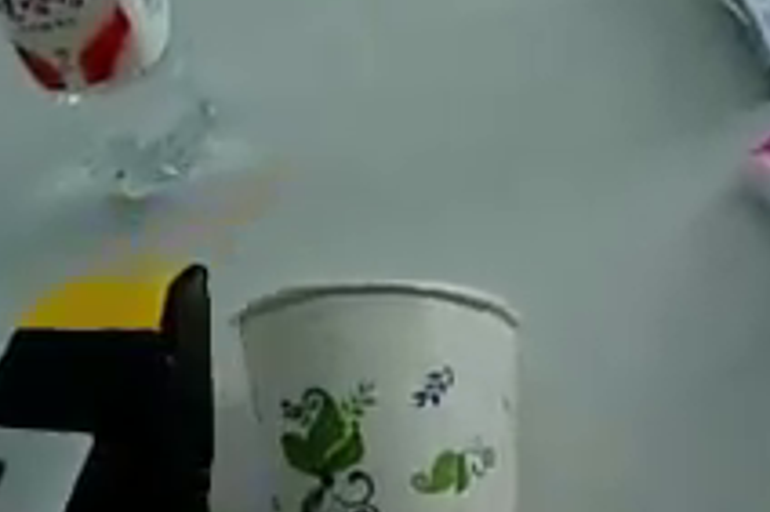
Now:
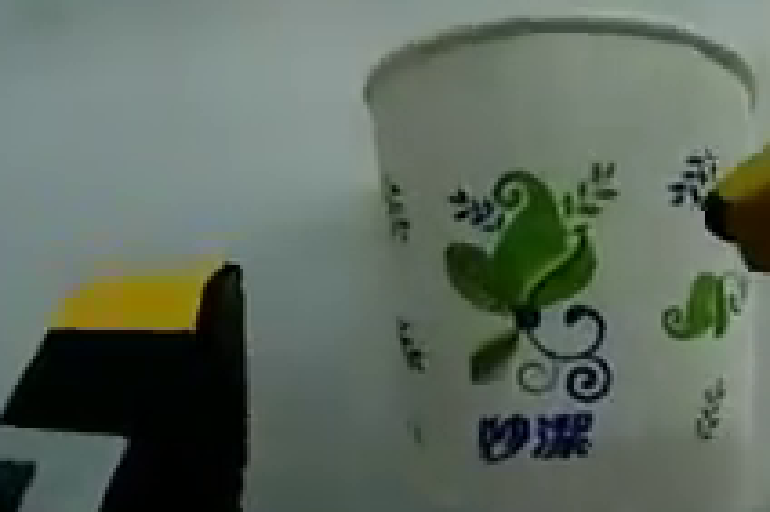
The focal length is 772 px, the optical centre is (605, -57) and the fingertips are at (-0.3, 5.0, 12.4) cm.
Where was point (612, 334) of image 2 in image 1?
[379, 490]
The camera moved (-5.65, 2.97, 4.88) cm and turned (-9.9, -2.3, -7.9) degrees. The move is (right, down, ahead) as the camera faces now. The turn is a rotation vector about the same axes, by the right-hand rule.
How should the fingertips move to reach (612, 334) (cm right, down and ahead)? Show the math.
Same point in image 1: (379, 490)
Lens distortion: too large to triangulate
Estimated depth ≈ 9.7 cm
Right of the camera ≈ 0.1 cm
Down from the camera ≈ 5.4 cm
From the fingertips = (right, down, depth) - fingertips = (0.1, 5.4, 9.7) - (-0.3, 5.0, 12.4) = (0.4, 0.4, -2.7) cm
Would closing now pinch that exact spot? maybe
